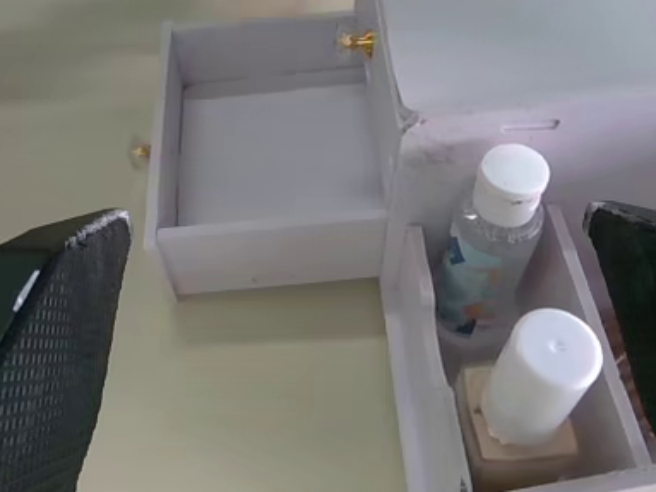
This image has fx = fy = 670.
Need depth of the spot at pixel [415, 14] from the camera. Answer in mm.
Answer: About 261 millimetres.
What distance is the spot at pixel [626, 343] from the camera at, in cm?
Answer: Maybe 9.9 centimetres.
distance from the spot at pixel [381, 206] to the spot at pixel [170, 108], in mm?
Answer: About 118 millimetres.
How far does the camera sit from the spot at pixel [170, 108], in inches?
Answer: About 13.2 inches from the camera.
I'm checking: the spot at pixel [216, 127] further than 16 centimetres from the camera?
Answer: Yes.
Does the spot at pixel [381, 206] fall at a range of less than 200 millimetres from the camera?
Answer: No.
